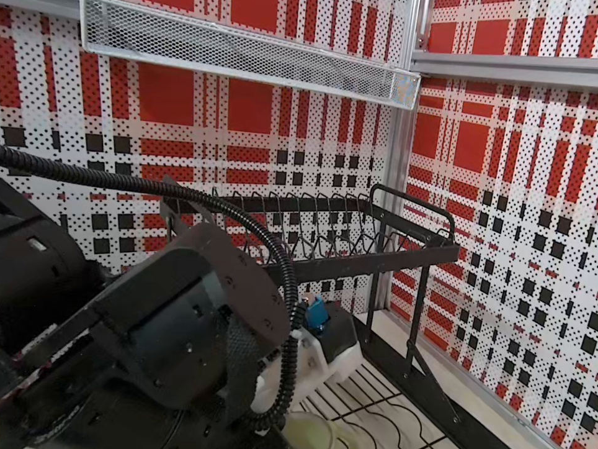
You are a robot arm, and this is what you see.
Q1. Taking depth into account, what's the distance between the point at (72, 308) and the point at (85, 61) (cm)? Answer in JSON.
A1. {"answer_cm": 47.2}

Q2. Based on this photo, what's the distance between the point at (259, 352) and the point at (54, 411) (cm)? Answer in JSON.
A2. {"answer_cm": 8.7}

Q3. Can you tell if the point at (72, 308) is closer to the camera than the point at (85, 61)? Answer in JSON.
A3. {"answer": true}

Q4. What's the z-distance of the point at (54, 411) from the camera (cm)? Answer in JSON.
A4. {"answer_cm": 20.4}

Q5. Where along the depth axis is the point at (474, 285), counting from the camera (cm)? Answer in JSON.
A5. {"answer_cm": 67.4}

